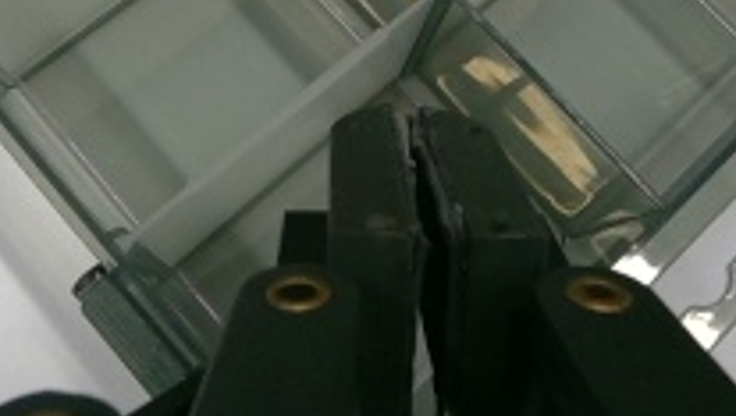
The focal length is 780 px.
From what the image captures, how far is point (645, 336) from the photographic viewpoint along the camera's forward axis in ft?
0.214

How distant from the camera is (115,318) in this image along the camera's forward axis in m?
0.097

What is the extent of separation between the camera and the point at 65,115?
0.489ft

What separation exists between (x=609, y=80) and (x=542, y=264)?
0.333 feet

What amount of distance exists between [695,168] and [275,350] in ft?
0.283

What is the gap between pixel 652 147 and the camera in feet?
0.531

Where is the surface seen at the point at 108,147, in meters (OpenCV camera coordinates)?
(-0.051, -0.012, 0.150)

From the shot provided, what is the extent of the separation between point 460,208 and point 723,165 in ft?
0.219

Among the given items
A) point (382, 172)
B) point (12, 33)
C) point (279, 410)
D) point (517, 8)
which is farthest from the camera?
point (517, 8)

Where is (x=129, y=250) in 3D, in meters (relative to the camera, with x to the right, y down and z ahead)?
(-0.028, 0.005, 0.092)

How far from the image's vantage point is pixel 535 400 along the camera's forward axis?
0.073m

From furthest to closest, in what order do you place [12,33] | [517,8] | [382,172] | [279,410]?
[517,8]
[12,33]
[382,172]
[279,410]

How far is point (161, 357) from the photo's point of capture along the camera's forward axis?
96mm

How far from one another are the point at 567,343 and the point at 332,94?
62 mm

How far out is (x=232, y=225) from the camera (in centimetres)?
14.6

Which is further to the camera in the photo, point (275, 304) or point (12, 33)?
point (12, 33)

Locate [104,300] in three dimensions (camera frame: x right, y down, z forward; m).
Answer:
(-0.033, 0.011, 0.096)

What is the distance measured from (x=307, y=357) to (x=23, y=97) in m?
0.112

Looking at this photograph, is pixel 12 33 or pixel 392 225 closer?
pixel 392 225

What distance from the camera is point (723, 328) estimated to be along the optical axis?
0.122 metres

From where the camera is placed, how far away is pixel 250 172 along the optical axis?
0.395 ft

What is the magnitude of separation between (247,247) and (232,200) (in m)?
0.019

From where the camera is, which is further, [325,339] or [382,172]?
[382,172]
